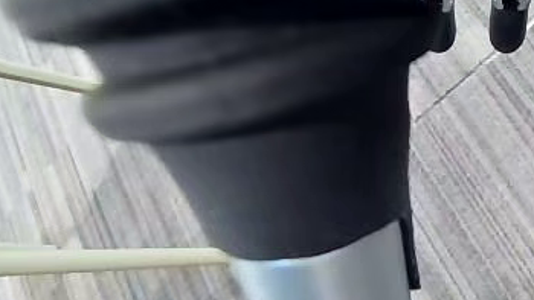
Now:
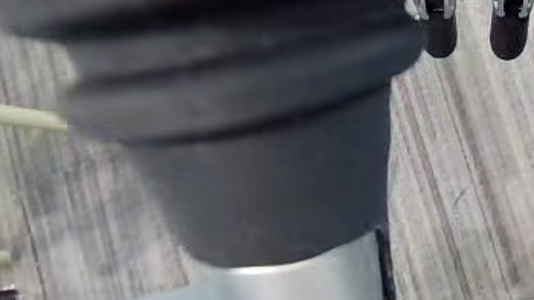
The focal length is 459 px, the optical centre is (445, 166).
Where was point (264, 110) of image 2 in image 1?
on the gripper
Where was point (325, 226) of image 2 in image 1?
on the gripper
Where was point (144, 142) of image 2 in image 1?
on the gripper
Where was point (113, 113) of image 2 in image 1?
on the gripper
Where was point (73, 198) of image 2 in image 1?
out of view
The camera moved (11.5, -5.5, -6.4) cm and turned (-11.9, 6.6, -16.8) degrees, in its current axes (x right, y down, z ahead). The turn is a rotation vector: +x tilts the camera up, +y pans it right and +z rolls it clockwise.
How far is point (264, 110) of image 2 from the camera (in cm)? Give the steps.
Same point in image 1: it moves with the camera, so can't triangulate
Estimated depth: about 4.9 cm
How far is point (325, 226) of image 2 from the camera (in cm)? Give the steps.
Same point in image 1: it moves with the camera, so can't triangulate
Estimated depth: about 5.8 cm
